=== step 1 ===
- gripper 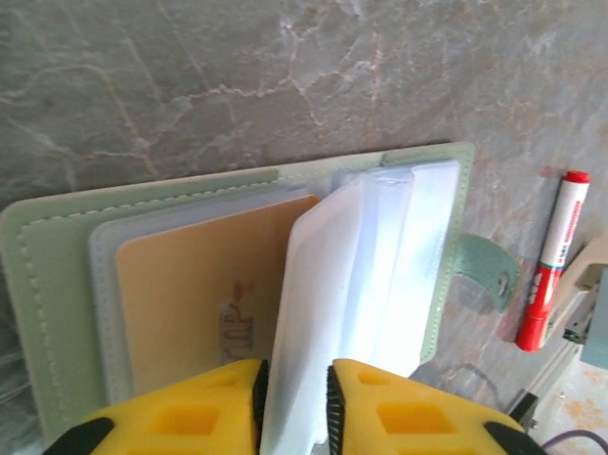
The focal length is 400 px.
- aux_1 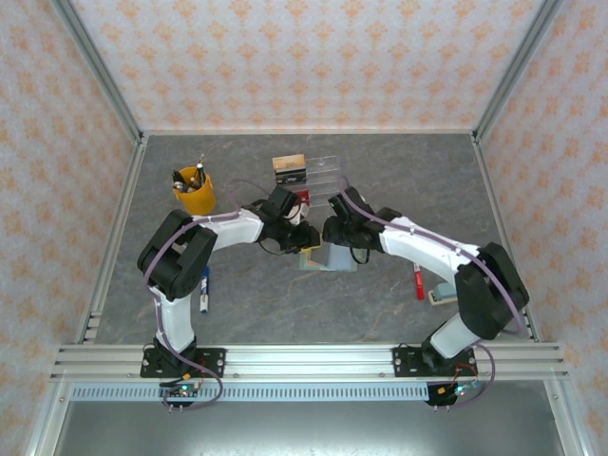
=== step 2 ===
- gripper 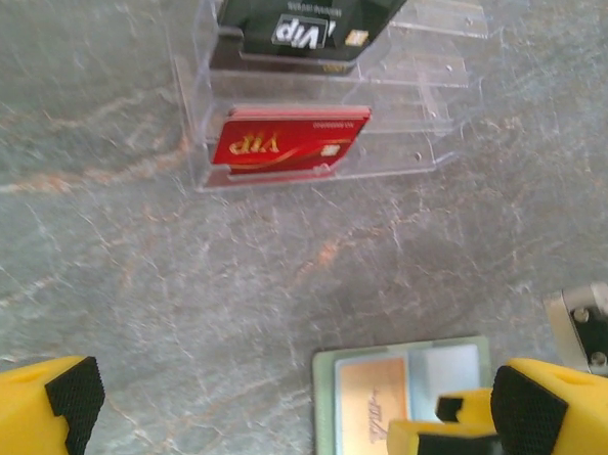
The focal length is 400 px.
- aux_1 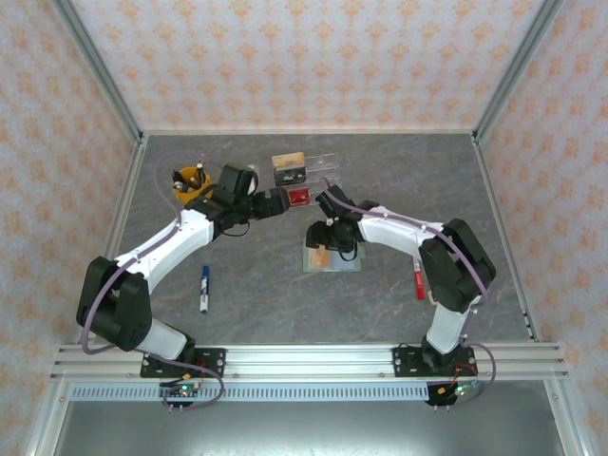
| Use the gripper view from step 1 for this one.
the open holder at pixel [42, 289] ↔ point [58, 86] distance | 3.7cm. |
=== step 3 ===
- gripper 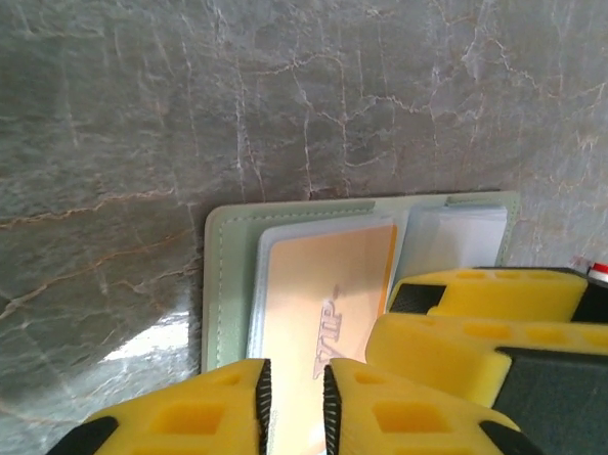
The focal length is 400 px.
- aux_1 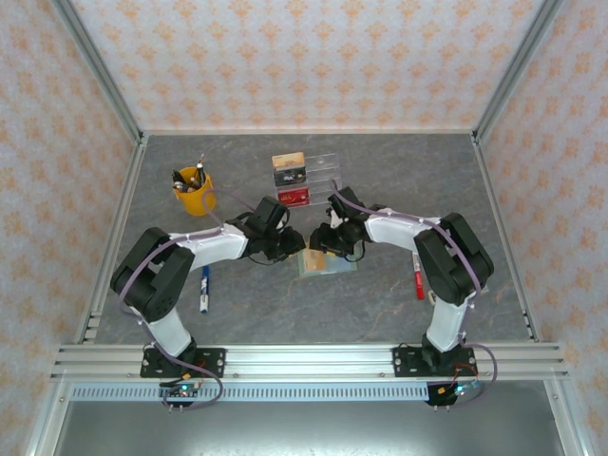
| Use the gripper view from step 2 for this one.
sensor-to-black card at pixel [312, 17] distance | 18.8cm. |
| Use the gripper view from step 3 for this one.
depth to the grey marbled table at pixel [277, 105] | 10.4cm. |
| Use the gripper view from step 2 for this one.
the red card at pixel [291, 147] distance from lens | 22.9cm. |
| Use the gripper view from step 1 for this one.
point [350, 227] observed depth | 12.8cm. |
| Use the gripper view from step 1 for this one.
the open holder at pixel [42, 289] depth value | 7.3cm. |
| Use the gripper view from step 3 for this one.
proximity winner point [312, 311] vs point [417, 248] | Point [312, 311]. |
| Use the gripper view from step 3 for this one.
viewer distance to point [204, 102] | 9.2cm. |
